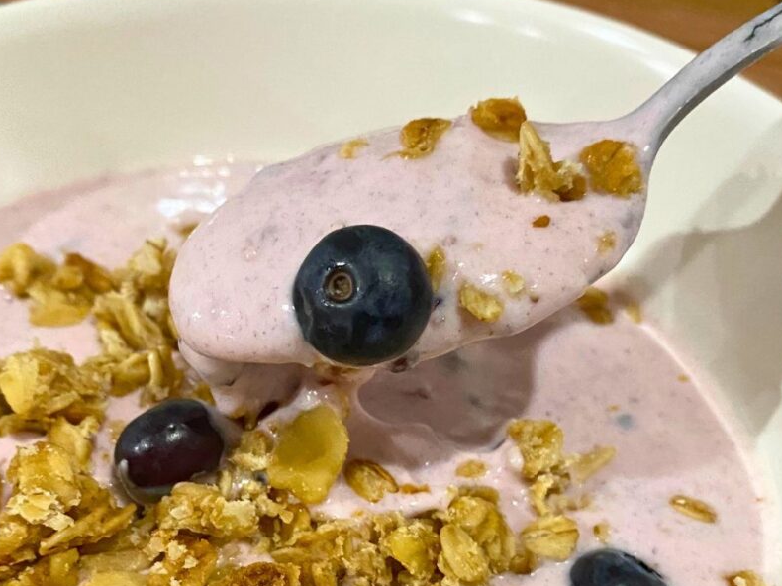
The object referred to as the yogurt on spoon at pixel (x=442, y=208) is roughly 5.7 cm long.
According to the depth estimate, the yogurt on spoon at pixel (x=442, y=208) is 18.7 cm from the camera.
